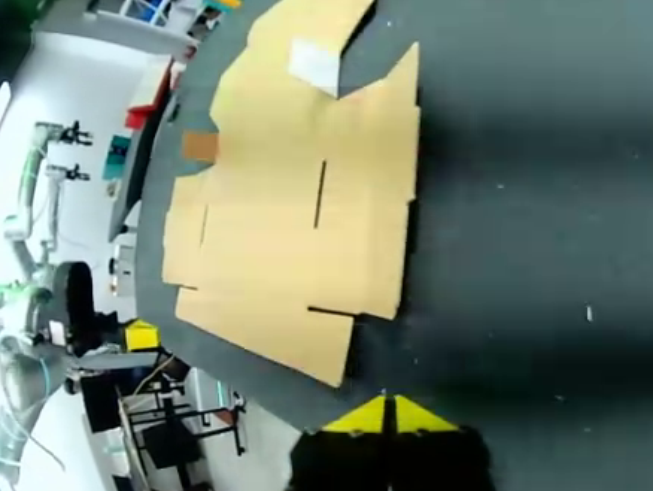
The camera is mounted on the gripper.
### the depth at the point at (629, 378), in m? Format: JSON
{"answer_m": 0.066}

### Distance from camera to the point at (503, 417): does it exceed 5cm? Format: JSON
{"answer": true}

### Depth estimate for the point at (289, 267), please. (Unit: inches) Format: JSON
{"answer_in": 8.2}

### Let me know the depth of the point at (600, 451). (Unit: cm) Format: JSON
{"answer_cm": 6.6}

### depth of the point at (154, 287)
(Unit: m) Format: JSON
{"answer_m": 0.506}

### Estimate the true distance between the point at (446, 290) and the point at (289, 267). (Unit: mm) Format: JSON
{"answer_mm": 110}

